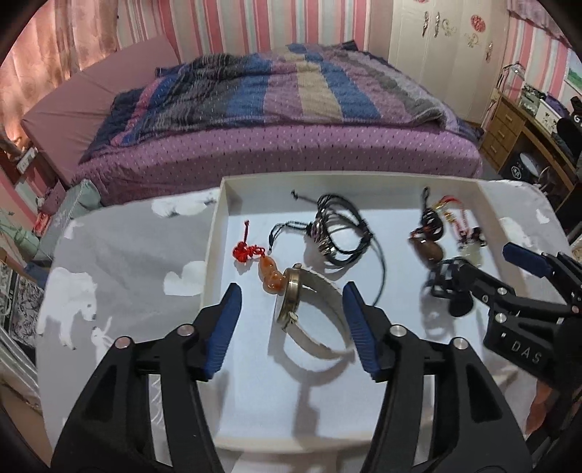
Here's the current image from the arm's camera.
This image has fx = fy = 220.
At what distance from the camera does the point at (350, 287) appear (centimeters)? 10.3 centimeters
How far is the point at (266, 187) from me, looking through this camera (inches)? 8.8 inches
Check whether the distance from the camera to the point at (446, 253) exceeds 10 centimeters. yes
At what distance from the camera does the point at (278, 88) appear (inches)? 37.9 inches
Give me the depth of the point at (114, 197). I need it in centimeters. 88.3 centimeters
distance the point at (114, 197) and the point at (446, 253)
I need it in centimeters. 128.6 centimeters
